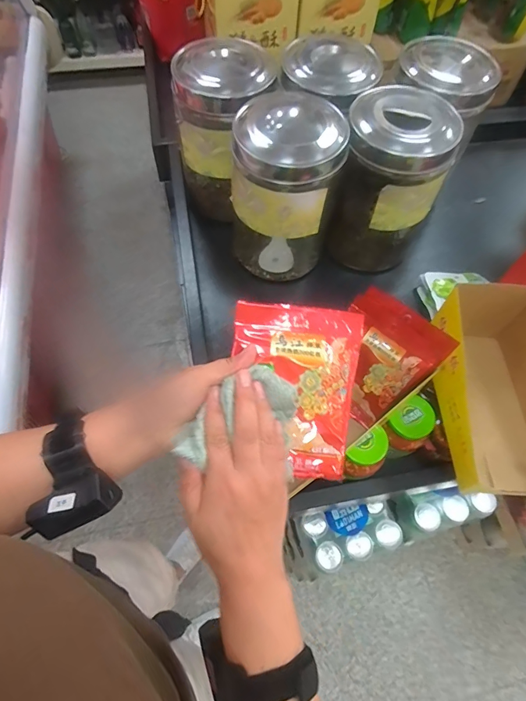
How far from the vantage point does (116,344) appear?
1.669m

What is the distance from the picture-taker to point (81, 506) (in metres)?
0.322

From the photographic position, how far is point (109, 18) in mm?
1892

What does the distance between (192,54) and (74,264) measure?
119.3 cm

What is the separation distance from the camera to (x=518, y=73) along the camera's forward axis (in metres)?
0.964

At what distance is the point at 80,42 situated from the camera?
198.1cm

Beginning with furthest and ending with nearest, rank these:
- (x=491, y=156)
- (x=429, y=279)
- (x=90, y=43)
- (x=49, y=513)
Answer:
(x=90, y=43) → (x=491, y=156) → (x=429, y=279) → (x=49, y=513)

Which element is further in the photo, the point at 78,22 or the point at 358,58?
the point at 78,22

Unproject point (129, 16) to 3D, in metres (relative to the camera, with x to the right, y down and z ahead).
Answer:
(-0.611, -1.528, 1.903)

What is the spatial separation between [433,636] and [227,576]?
1158 millimetres

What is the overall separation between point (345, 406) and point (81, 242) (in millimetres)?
1695

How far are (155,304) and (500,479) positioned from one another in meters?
1.424

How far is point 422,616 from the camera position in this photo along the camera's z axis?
118.4 centimetres

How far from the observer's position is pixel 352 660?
3.625 ft

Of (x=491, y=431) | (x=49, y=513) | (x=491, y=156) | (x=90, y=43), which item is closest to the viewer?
(x=49, y=513)

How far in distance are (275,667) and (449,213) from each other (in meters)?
0.949

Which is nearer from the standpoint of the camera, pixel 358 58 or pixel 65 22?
pixel 358 58

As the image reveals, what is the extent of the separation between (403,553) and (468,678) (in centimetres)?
33.9

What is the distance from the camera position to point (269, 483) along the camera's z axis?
0.346 metres

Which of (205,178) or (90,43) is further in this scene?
(90,43)

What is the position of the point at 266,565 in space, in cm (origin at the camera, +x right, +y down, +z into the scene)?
(0.3, 17.7, 34.2)

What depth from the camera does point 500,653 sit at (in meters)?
1.147

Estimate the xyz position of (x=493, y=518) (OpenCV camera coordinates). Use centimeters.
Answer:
(56.6, 41.4, 102.2)
